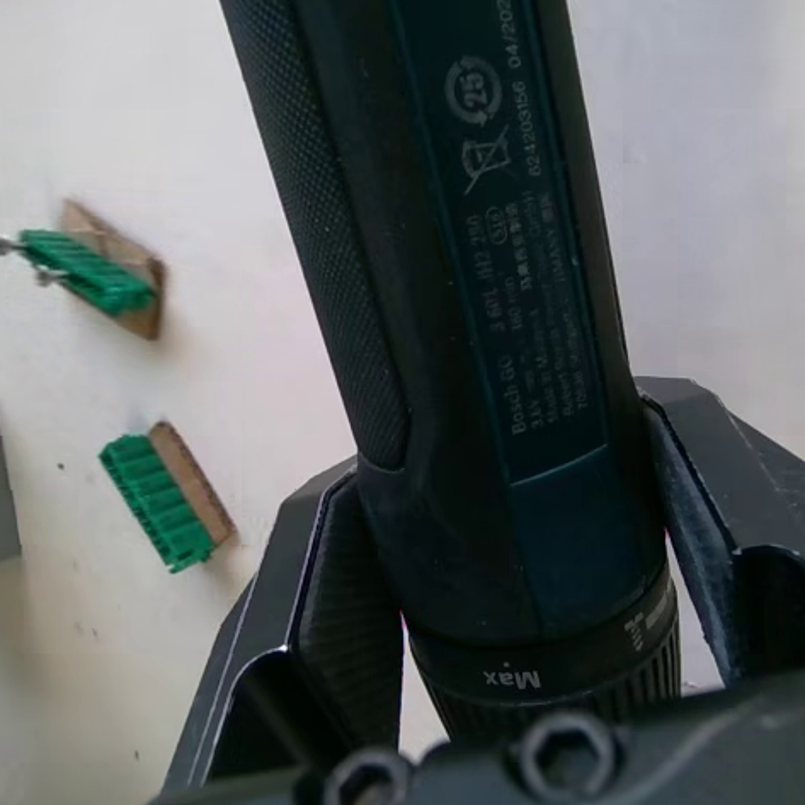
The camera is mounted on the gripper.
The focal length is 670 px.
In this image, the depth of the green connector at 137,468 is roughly 20.8 cm.
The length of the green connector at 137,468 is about 4.6 cm.
